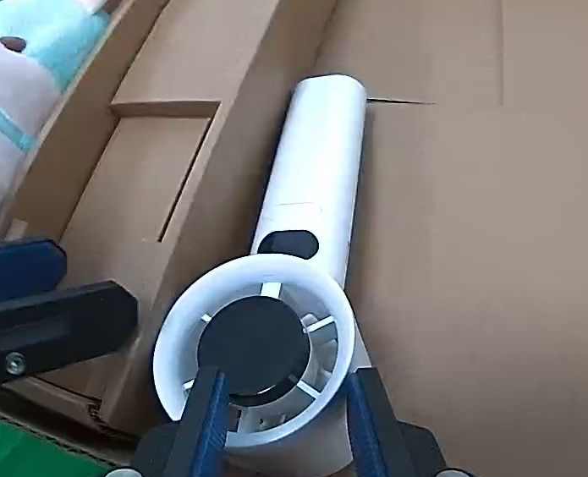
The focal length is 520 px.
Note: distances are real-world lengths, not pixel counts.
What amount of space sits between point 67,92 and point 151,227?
7.1 cm

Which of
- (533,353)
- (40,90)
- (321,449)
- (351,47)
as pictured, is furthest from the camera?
(351,47)

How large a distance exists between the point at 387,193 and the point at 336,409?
0.372 feet

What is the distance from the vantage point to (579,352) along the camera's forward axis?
0.530ft

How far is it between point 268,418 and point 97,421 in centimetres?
4.8

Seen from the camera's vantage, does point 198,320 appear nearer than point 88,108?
Yes

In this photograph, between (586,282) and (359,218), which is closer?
(586,282)

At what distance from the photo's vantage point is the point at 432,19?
0.256 meters

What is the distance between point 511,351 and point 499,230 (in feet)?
0.159

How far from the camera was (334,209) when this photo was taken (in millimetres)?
178

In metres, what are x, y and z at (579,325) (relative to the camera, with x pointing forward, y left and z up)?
(0.166, -0.104, -0.031)

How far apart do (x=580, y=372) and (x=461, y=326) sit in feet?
0.157

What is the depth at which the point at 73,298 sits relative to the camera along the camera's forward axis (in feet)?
0.397

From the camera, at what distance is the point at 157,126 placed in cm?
21.6

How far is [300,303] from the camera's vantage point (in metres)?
0.139

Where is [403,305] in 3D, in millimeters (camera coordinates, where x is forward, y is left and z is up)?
(188, -41, -25)

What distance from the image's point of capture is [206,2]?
23.5 cm

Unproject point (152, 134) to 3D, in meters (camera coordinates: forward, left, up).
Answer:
(0.215, 0.061, 0.045)

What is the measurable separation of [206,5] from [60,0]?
0.072 metres

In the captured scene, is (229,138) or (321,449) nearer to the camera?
(321,449)

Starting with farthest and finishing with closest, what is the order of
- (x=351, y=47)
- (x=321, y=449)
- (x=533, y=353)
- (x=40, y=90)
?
1. (x=351, y=47)
2. (x=40, y=90)
3. (x=533, y=353)
4. (x=321, y=449)

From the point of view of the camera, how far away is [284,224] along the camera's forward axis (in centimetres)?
17.3

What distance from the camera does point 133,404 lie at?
13.6 centimetres
